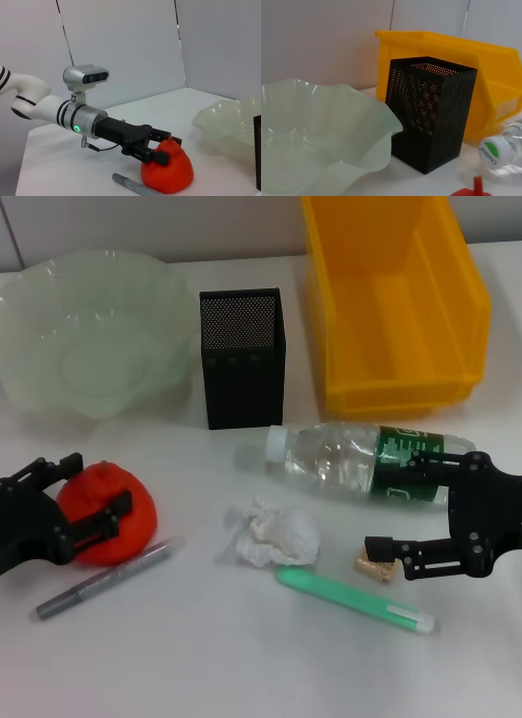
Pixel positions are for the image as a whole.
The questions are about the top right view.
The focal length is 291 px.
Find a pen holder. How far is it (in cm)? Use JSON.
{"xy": [430, 110], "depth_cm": 29.2}
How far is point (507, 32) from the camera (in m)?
0.823
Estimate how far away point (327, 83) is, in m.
0.491
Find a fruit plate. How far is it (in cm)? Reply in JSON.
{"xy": [306, 133], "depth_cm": 35.0}
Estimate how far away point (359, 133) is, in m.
0.333
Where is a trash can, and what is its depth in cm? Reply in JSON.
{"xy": [492, 72], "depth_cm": 48.1}
